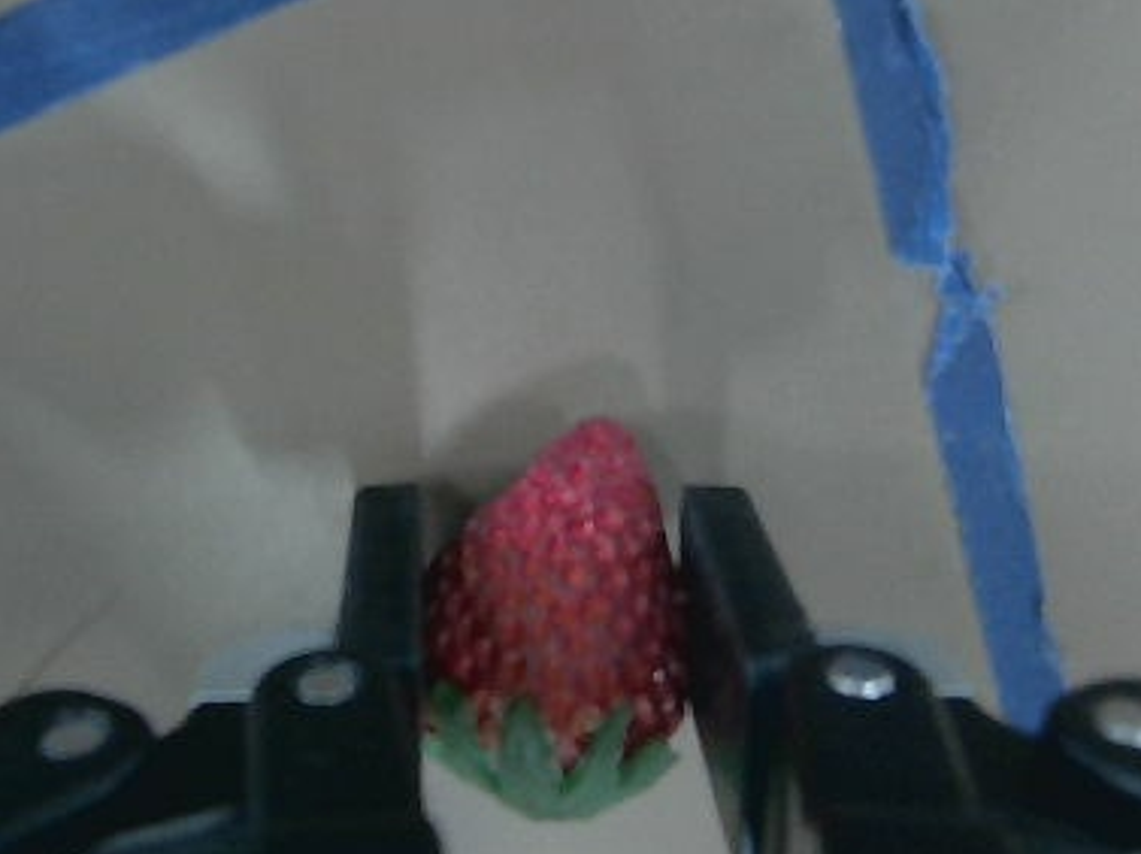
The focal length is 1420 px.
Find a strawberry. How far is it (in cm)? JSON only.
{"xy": [555, 616], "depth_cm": 13.9}
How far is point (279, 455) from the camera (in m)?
0.149
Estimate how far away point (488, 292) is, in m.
0.147
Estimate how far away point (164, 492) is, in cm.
14.8
